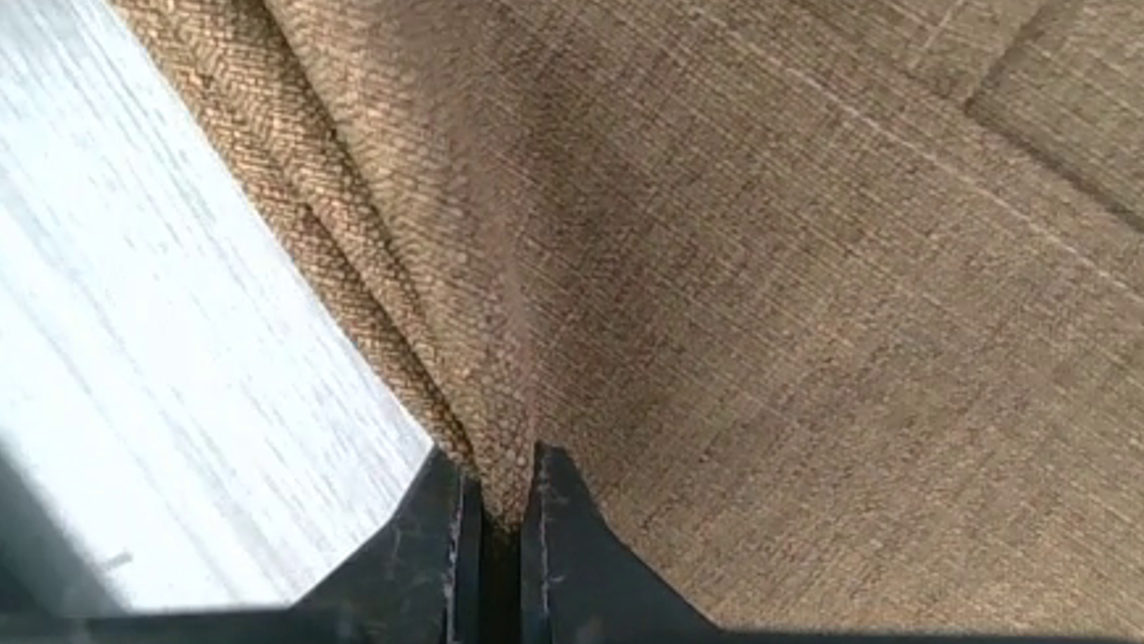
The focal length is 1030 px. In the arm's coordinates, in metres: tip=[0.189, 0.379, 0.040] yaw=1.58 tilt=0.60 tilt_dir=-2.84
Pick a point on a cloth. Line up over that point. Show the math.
Cloth: pixel (821, 119)
Spot straight below the gripper: (526, 433)
Error right in the image ≈ 0.040 m
Error up in the image ≈ 0.050 m
Image right, in the arm's axes = (cos(yaw), sin(yaw)) = (cos(1.58), sin(1.58)) = (-0.009, 1.000)
Image up, in the arm's axes = (-sin(yaw), cos(yaw)) = (-1.000, -0.009)
Move = error right × image right + error up × image up = 0.040 × (-0.009, 1.000) + 0.050 × (-1.000, -0.009) = (-0.050, 0.040) m
Target = tip + move = (0.189, 0.379) + (-0.050, 0.040) = (0.139, 0.419) m
Length of the move = √((-0.050)² + 0.040²) = 0.064 m
Lined up before moving (within 0.02 m)? 0.064 ≥ 0.02, so no
